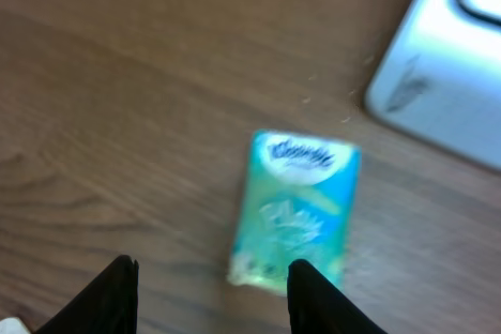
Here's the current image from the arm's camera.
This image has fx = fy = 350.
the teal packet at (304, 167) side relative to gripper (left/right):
Right.
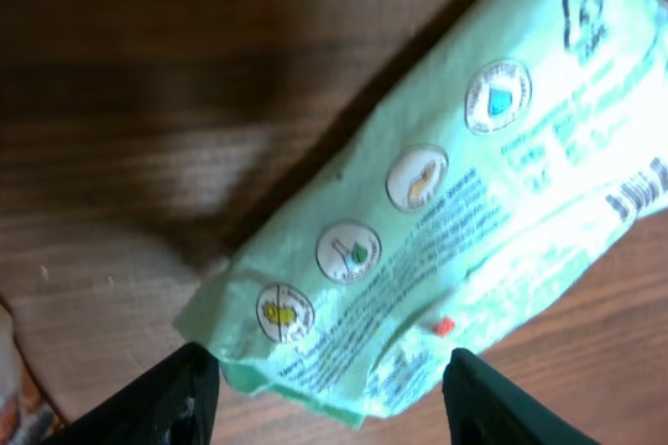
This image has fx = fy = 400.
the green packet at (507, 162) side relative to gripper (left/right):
Right.
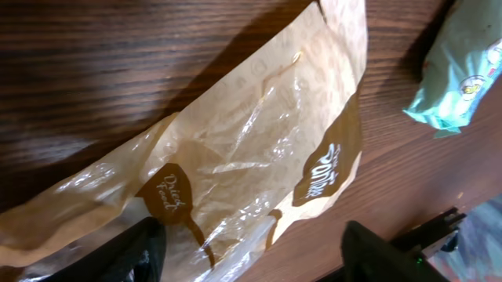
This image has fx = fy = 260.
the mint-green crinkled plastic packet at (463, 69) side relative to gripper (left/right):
Right.
